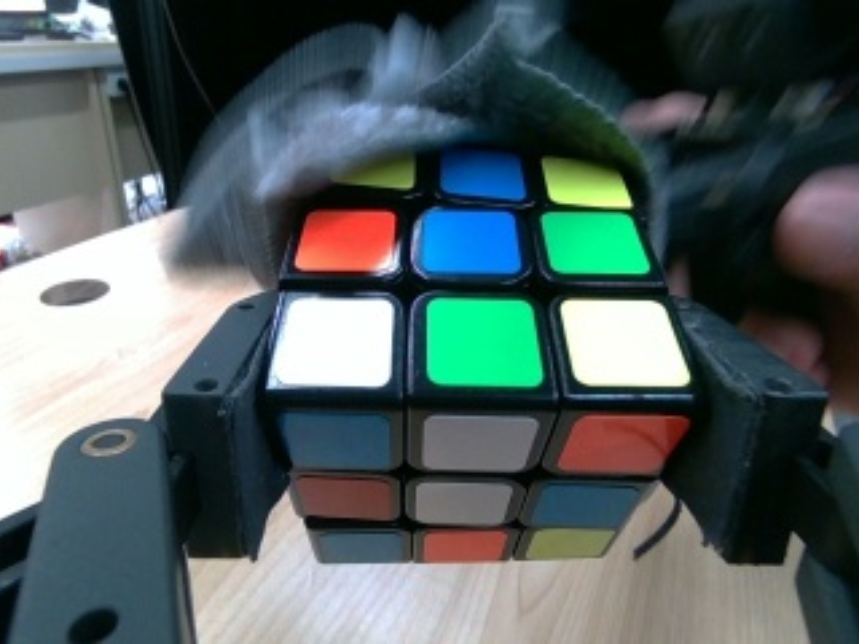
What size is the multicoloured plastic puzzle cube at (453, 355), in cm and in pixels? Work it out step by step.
Real size ≈ 5.9 cm
Edge pixels: (272, 355), (688, 355)
Size in the image = 688 - 272 = 416 px
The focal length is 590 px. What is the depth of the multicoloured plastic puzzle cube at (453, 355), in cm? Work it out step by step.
Depth = focal length * real size / size in the image = 590 * 5.9 / 416 = 8.4 cm
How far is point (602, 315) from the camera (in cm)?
8.6
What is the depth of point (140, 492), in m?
0.062
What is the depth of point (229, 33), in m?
1.361
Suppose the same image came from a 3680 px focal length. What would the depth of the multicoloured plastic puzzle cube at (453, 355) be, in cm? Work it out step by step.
Depth = focal length * real size / size in the image = 3680 * 5.9 / 416 = 52.2 cm
